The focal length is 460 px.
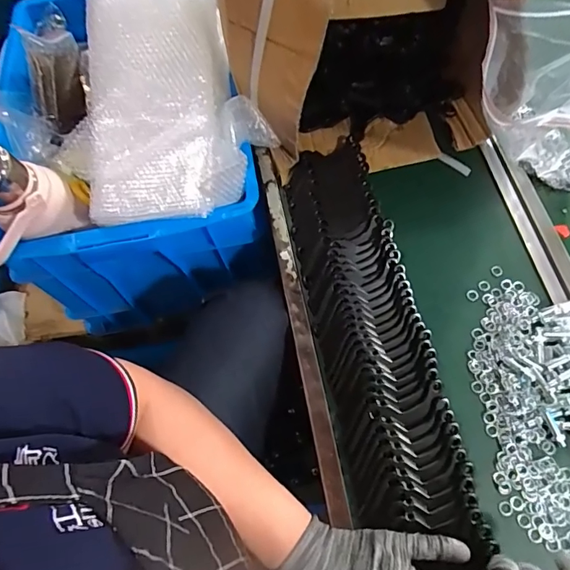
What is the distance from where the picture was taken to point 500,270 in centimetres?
52.8

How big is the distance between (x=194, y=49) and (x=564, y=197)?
0.490m

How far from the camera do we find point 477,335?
49.3cm

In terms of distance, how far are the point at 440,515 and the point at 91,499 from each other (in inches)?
11.86

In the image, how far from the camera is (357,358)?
0.468 m

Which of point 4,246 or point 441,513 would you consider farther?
point 4,246

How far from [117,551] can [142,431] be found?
0.157 m

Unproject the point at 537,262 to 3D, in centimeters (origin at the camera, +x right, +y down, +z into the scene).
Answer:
(29.5, -2.6, 52.9)

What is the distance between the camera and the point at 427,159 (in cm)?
61.3

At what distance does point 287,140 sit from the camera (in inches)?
22.90

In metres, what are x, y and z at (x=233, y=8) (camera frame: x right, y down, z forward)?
(-0.054, -0.294, 0.499)

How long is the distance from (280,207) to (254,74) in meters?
0.162

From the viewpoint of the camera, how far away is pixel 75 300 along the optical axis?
726 mm

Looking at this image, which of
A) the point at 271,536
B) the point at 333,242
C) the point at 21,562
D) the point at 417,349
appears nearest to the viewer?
the point at 21,562

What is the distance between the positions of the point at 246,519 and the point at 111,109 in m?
0.494

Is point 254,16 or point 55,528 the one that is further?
point 254,16

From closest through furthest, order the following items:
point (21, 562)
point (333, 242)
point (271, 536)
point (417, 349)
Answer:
point (21, 562) < point (271, 536) < point (417, 349) < point (333, 242)

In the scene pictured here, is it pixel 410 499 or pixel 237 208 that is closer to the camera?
pixel 410 499

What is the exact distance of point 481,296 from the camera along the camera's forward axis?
51.6 cm

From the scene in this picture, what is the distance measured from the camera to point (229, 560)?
28.8 cm

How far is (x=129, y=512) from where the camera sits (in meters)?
0.256

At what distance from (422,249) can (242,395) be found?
10.76 inches

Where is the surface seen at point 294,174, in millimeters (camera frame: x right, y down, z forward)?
(14, -145, 608)
